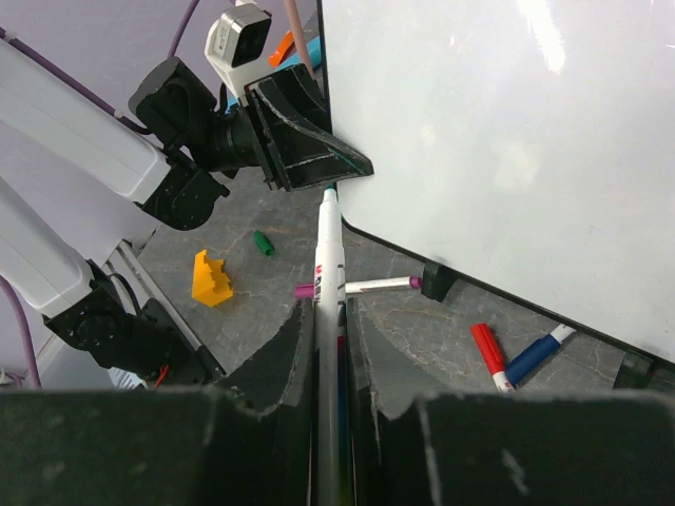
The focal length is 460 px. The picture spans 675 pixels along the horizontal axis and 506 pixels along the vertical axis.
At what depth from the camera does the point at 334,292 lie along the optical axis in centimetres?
14.0

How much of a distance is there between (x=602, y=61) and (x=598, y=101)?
2.0cm

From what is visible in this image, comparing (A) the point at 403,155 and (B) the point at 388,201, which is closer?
(A) the point at 403,155

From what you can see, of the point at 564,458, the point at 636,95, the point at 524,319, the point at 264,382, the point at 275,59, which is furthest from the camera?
the point at 275,59

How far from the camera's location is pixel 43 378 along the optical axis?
2.403 ft

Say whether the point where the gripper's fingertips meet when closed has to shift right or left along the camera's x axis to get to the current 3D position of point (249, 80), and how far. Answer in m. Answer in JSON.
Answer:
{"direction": "left", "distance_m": 0.077}

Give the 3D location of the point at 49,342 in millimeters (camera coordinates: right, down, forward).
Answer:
(-493, 152, 772)

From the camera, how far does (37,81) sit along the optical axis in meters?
0.360

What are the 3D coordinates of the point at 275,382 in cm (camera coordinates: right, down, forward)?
(-1.1, 2.3, 8.0)

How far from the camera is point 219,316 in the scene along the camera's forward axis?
0.541m

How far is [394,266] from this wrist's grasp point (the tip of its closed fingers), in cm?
28.1

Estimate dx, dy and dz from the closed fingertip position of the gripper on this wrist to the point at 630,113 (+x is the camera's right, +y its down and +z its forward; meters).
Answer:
(0.152, -0.090, 0.083)

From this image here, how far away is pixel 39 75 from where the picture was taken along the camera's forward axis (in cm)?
35.9

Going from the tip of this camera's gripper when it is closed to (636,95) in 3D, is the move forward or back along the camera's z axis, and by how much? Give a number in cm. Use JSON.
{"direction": "forward", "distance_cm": 7.9}

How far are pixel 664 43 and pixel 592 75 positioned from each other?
3.4 centimetres

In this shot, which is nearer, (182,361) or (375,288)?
(375,288)

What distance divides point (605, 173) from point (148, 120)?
370 millimetres

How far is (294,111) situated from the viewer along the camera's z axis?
39.7cm

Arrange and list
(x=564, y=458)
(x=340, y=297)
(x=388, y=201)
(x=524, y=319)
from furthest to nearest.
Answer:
(x=388, y=201), (x=524, y=319), (x=340, y=297), (x=564, y=458)

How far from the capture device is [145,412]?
0.108 ft

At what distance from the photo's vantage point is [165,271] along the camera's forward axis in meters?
0.662

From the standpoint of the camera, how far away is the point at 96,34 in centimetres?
65.6

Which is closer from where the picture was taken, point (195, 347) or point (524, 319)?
point (524, 319)

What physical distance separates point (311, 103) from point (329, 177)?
0.236 feet

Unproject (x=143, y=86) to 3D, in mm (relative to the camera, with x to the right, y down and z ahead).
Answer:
(-181, -156, 425)

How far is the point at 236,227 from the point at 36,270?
0.244m

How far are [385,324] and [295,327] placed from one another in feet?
0.971
